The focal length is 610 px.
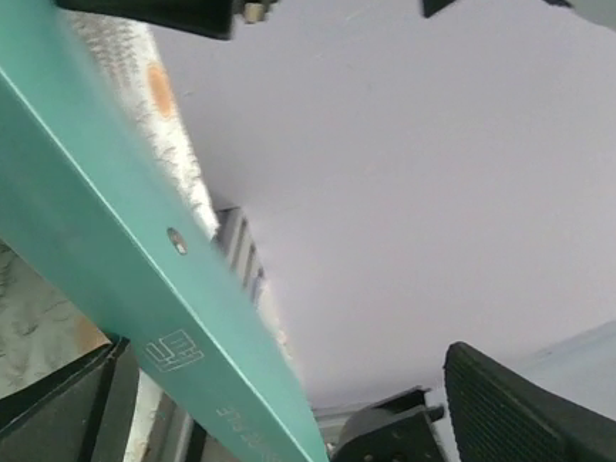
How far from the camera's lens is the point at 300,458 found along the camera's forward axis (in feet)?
0.618

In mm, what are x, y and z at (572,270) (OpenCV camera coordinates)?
(273, 42, 636)

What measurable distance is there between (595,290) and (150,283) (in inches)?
24.15

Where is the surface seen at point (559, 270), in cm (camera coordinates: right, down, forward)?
(26.0, 4.2, 63.6)

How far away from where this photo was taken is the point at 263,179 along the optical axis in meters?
0.588

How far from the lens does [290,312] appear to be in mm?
669

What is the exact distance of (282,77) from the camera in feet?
1.765

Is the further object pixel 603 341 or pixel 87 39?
pixel 87 39

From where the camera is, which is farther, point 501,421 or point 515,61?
point 515,61

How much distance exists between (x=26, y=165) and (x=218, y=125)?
1.471ft

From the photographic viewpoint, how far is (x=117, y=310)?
14.1cm

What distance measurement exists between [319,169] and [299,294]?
5.82 inches

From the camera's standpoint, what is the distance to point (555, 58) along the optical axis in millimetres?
530

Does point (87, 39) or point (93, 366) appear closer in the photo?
point (93, 366)

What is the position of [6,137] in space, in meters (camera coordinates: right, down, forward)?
(-0.057, -0.018, 0.115)

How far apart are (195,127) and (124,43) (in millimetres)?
172

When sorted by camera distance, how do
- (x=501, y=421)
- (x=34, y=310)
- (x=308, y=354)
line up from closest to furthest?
(x=501, y=421), (x=34, y=310), (x=308, y=354)

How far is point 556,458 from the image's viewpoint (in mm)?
84

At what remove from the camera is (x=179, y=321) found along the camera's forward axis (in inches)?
5.72

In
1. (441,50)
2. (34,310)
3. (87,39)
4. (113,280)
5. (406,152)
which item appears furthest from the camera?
(406,152)

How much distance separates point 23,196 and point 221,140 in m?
0.450

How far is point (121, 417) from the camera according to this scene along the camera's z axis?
0.137 m

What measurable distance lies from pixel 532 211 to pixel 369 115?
0.625ft
